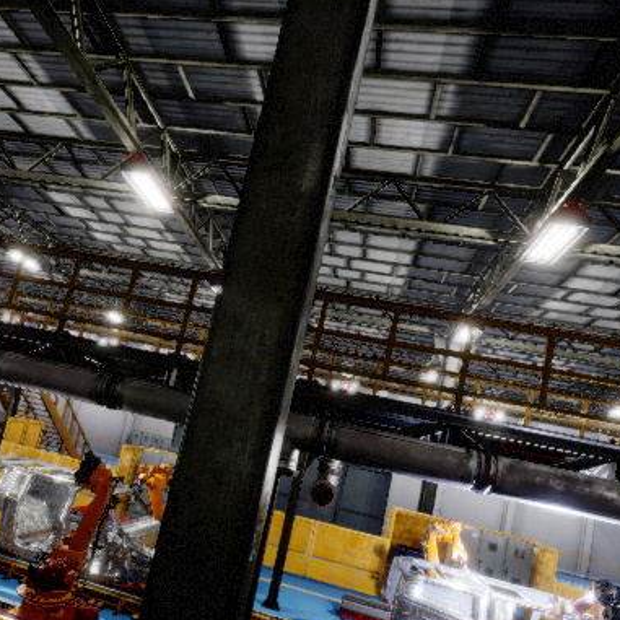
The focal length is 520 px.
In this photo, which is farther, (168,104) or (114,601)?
(168,104)

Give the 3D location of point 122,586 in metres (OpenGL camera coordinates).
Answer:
(-3.18, -4.70, -8.02)

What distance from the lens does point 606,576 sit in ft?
95.0

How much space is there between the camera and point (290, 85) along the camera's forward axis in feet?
9.51

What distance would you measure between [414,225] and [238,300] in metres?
8.90

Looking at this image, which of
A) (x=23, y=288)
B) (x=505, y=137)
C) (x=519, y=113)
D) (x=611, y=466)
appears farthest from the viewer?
(x=23, y=288)

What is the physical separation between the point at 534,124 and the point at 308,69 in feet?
24.6

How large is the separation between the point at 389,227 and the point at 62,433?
15.2m

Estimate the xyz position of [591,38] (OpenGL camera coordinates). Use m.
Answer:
(3.48, 3.35, -7.55)

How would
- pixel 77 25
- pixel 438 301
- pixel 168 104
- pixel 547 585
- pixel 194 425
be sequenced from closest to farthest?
pixel 194 425, pixel 77 25, pixel 168 104, pixel 547 585, pixel 438 301

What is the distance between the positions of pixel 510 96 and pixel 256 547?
8.38m

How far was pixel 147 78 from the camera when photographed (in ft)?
32.2

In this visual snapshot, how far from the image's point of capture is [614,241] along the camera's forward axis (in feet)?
41.0

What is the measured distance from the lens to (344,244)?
15.2 metres

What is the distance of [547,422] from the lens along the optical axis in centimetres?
3154

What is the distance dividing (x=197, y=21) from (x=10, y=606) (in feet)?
29.2

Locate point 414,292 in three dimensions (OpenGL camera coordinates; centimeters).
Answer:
(332, 46, -1799)

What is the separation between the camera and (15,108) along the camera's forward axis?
11484 mm

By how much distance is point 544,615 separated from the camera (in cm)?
1299

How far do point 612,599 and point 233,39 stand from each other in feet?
30.0

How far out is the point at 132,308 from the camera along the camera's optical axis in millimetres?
27231

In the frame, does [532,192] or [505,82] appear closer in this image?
[505,82]

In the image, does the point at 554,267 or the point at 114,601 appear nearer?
the point at 114,601
